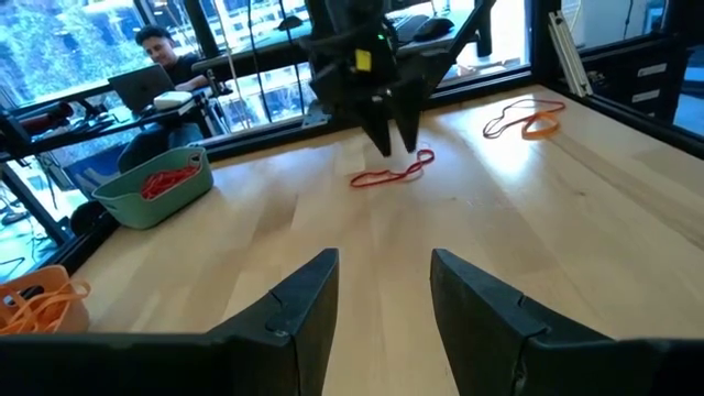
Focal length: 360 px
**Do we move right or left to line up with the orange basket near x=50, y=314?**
left

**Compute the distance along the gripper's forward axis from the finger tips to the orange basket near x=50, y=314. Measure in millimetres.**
156

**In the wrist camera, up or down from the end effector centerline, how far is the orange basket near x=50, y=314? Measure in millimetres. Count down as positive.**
+140

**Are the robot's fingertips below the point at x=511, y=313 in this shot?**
no

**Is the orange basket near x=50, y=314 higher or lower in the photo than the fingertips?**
lower

